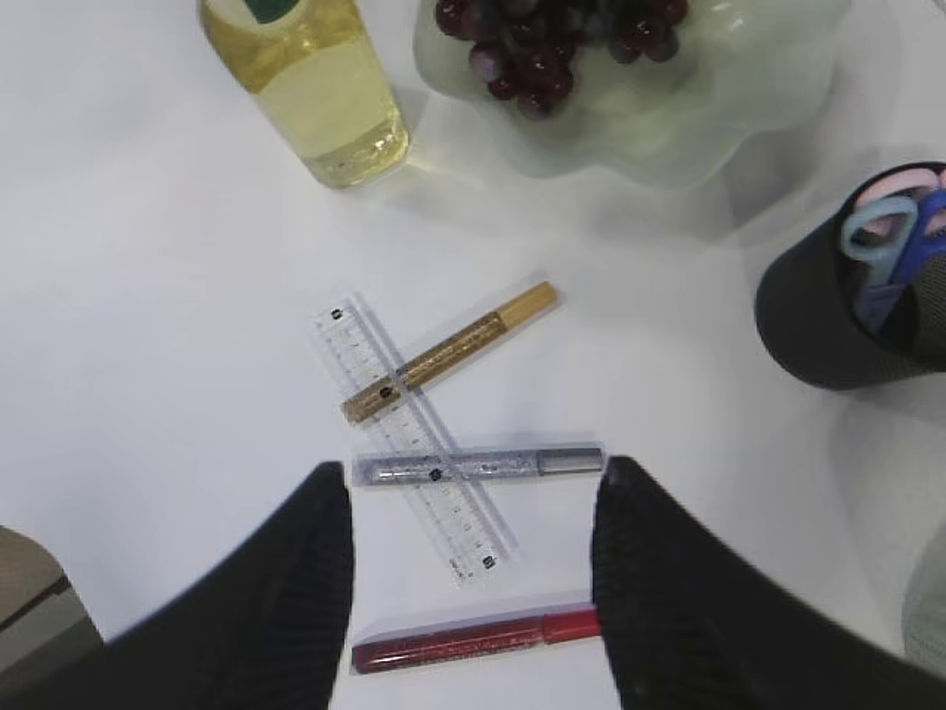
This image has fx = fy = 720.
What's the distance to the ruler at pixel column 422, row 444 from the camera position? Give it in m. Format: JSON
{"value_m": 0.383}
Test item: indicate whether the ruler at pixel column 422, row 444 is located left or right of the gripper. Format: JSON
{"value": "left"}
